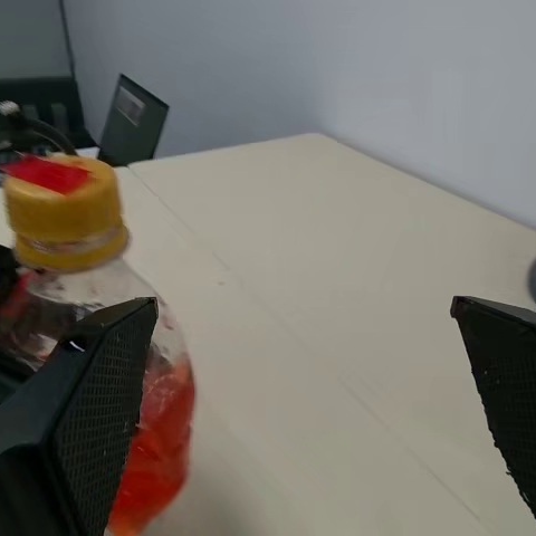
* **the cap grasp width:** 0.03 metres.
